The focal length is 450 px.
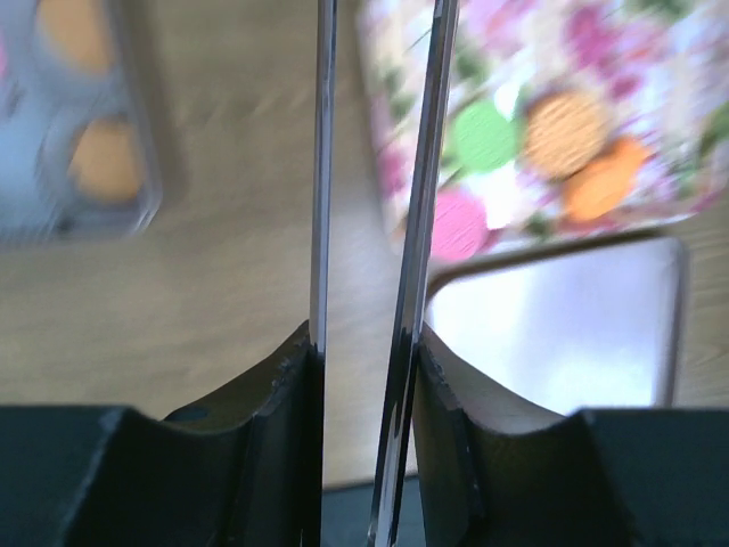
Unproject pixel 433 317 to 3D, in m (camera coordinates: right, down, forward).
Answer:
(0.046, 0.028, 0.313)

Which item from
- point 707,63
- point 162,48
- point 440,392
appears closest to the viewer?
point 440,392

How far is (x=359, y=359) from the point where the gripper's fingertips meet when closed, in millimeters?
181

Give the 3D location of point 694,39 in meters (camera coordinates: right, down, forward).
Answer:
(0.191, -0.140, 0.259)

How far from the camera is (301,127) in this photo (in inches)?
10.33

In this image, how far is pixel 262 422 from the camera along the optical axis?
0.071m

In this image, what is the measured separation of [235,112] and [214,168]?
3.5 cm

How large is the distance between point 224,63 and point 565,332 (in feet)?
0.945

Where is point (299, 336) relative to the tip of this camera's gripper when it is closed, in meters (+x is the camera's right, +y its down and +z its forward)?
(-0.018, -0.001, -0.023)

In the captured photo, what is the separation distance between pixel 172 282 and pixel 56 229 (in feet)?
0.233

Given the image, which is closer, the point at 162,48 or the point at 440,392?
the point at 440,392

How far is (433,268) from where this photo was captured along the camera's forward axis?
0.994 feet

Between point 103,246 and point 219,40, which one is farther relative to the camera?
point 103,246

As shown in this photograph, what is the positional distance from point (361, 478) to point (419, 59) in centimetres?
31.3

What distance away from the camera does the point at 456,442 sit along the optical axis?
2.78 inches

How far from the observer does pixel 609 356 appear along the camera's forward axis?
0.339 metres

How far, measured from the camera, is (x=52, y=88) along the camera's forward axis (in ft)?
0.765

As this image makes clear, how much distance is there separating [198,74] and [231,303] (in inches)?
5.57

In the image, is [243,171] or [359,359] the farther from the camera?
[359,359]

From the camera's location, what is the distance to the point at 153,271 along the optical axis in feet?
0.943

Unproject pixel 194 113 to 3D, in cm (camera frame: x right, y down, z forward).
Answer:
(-10.0, -9.4, 25.4)

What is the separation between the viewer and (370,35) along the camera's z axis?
0.235 m

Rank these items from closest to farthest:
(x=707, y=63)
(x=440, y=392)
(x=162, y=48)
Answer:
(x=440, y=392) < (x=162, y=48) < (x=707, y=63)

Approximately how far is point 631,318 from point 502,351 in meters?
0.099

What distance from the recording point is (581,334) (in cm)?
32.9

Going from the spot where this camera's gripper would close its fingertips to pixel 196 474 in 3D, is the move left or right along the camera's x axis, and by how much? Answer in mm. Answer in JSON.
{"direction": "left", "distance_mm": 18}

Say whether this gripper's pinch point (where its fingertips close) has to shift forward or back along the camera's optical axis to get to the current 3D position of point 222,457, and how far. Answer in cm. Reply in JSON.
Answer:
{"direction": "back", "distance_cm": 9.7}
